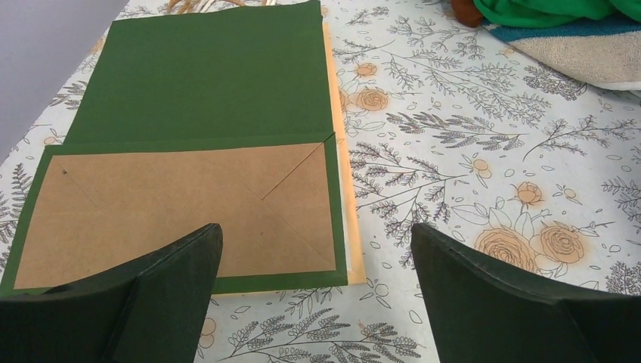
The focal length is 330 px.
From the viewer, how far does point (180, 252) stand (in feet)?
0.345

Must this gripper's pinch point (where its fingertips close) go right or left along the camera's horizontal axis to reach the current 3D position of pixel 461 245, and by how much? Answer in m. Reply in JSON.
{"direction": "right", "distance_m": 0.050}

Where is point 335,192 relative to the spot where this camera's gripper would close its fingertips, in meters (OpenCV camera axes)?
(0.011, -0.014, 0.065)

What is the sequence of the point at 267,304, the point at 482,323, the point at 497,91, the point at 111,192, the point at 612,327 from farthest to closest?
the point at 497,91 > the point at 111,192 > the point at 267,304 > the point at 482,323 > the point at 612,327

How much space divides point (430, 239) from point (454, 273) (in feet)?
0.076

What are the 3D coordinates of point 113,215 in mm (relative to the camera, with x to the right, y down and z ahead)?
(-135, 20, 209)

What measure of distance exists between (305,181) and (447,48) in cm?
21.7

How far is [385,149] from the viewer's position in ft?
0.840

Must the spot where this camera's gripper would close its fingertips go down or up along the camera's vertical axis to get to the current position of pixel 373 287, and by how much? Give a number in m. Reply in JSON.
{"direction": "down", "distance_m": 0.045}

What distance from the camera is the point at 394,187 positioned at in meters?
0.238

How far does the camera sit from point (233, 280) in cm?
19.5

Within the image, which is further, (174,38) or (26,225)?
(174,38)

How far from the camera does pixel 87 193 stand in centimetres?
21.5

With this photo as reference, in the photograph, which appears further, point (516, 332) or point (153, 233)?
point (153, 233)

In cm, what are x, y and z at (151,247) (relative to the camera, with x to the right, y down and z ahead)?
(-10.7, 3.9, 20.2)

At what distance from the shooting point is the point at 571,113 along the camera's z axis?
0.901 feet

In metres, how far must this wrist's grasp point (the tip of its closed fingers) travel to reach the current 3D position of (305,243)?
0.056

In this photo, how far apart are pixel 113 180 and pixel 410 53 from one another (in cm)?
27.9

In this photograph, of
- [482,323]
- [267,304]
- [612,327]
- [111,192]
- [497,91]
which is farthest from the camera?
[497,91]

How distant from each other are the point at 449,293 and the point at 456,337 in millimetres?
13

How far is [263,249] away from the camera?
0.660 ft

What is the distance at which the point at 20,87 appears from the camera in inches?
11.49

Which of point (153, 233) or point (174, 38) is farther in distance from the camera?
point (174, 38)

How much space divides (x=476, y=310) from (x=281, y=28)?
0.289m

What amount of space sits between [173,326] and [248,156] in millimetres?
143

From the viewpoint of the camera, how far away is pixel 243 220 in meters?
0.209

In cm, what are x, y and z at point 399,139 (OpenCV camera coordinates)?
(6.2, -3.7, 26.2)
